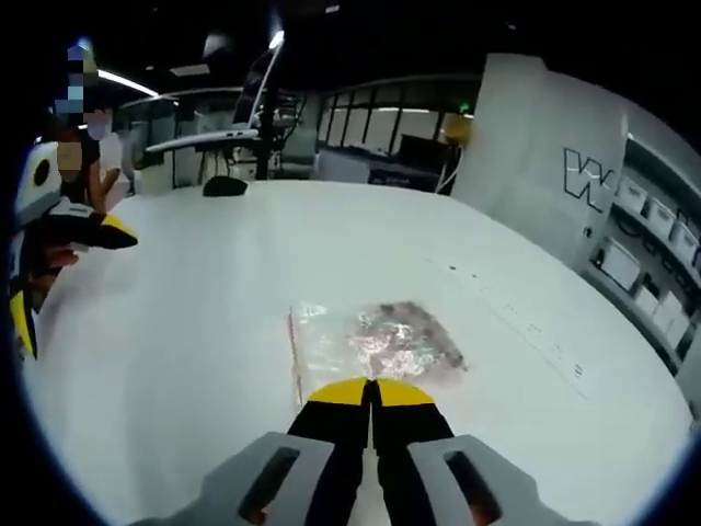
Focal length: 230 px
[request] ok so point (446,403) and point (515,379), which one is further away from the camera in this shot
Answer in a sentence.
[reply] Point (515,379), it's more distant.
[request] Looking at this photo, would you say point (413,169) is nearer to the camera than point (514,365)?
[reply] no
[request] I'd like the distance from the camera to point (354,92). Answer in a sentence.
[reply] I'd estimate 381.5 centimetres.
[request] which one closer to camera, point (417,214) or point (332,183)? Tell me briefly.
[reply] Closer: point (417,214)
